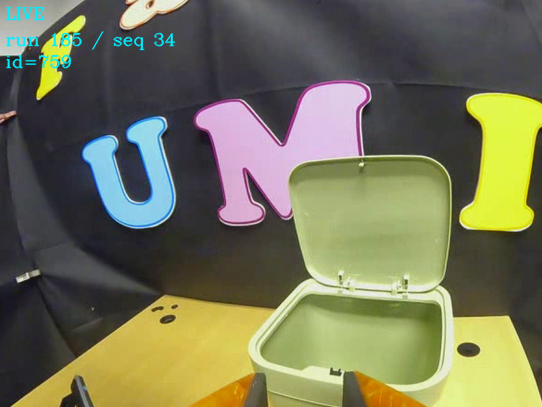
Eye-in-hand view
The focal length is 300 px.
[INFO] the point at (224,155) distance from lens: 0.606 m.
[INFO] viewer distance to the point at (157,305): 0.921 m.
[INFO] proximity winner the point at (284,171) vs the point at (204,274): The point at (284,171).
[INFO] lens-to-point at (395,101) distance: 0.450 m.
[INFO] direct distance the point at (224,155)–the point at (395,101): 0.344 m.
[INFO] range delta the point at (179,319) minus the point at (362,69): 0.364 m.
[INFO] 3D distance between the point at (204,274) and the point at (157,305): 0.275 m.
